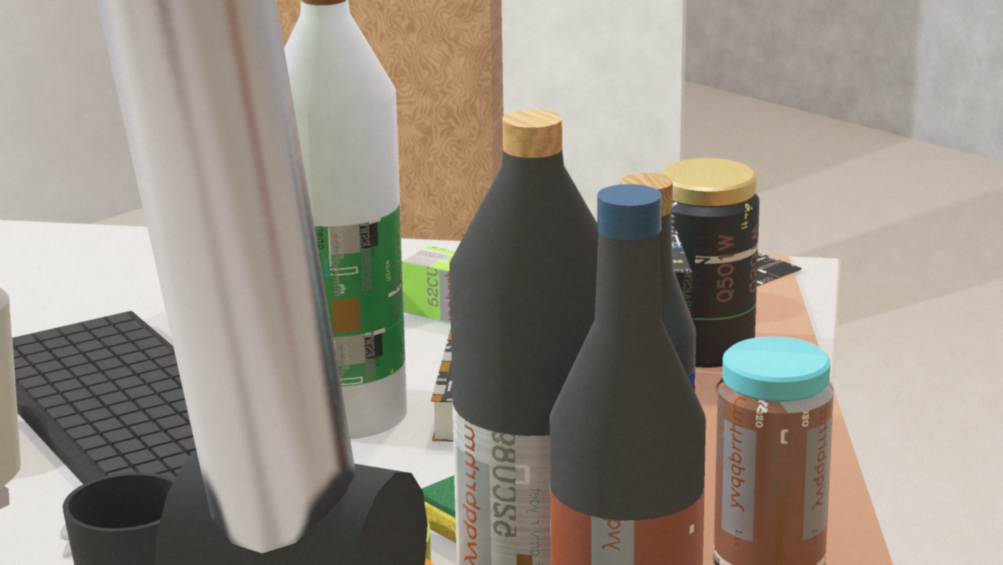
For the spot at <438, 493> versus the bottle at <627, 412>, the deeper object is the spot at <438, 493>.
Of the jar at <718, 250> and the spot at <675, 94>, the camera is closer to the jar at <718, 250>.
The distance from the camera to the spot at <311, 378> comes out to 87.6 cm.
